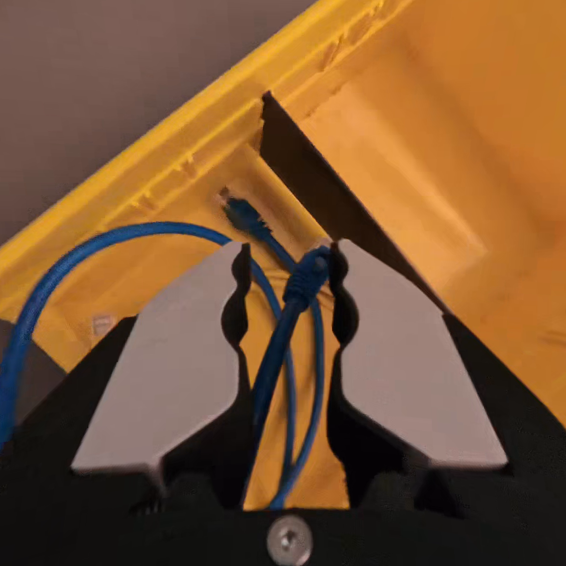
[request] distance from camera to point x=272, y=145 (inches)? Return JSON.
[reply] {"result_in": 8.0}
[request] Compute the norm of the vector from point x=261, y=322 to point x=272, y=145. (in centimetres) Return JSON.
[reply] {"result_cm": 10.6}
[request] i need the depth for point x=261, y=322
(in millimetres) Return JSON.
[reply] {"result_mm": 245}
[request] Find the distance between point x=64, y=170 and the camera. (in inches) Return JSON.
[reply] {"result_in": 9.0}
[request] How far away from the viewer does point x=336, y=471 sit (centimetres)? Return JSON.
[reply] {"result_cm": 25.3}
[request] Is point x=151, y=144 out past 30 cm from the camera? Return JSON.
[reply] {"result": false}
